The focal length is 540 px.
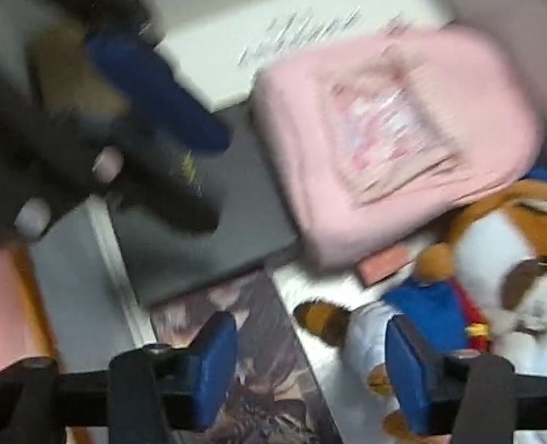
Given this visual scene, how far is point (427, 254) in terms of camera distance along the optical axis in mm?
198

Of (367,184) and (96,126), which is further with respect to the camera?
(367,184)

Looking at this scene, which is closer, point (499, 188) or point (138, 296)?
point (499, 188)

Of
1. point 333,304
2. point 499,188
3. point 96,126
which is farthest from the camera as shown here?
point 333,304

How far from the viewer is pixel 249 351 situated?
0.219m

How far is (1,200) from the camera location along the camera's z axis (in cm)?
11.4

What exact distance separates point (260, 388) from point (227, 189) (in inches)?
3.23

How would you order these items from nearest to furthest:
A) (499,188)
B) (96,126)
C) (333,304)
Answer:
(96,126) → (499,188) → (333,304)

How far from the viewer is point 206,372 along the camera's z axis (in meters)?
0.100

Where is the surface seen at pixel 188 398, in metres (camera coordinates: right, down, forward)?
(-0.015, 0.030, 0.092)

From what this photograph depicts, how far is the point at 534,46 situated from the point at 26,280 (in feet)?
0.707

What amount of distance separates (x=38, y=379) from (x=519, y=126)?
0.651 ft

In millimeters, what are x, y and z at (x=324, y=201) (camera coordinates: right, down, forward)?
(19, -8, 208)

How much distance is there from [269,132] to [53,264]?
0.104 m

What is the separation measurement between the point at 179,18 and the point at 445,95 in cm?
13.9

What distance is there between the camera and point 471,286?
19.6 cm

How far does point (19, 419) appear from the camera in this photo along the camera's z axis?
7.2 centimetres

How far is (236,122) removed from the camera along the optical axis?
0.237 m

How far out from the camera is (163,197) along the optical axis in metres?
0.159

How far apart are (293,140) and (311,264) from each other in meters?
0.055

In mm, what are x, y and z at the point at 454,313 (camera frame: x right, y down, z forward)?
(65, 34, 194)

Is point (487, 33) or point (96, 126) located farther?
point (487, 33)

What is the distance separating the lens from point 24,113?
0.370 feet
